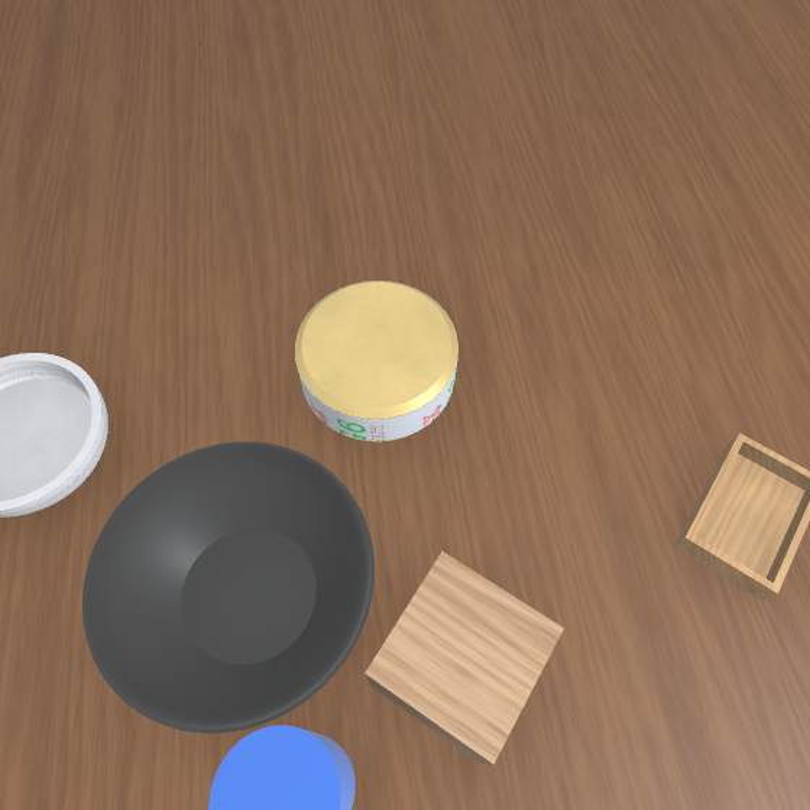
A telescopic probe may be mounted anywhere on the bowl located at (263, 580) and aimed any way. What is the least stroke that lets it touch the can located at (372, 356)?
1.4 inches
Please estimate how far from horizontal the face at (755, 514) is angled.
0°
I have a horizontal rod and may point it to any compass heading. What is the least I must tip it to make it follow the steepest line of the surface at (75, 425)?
0°
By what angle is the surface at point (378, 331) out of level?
0°
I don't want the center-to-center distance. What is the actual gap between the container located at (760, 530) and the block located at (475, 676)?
3.4 inches
